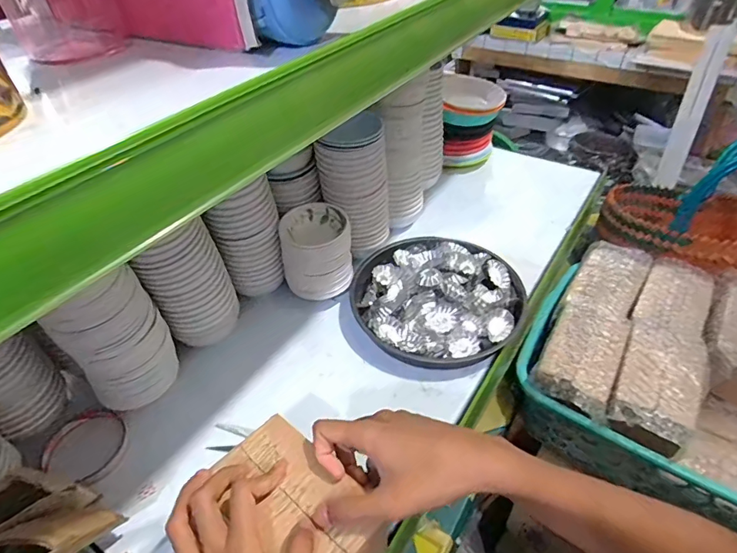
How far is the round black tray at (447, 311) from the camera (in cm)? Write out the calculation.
Opposite edges: (350, 303), (525, 303)
True span ~ 22.7 cm
Span in pixels = 525 - 350 = 175 px
Focal length ~ 460 px
Distance from the camera = focal length * true span / span in pixels = 460 * 22.7 / 175 = 59.7 cm
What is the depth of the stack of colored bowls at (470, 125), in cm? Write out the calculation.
Opposite edges: (474, 76), (474, 166)
True span ~ 16.6 cm
Span in pixels = 166 - 76 = 90 px
Distance from the camera = focal length * true span / span in pixels = 460 * 16.6 / 90 = 84.8 cm
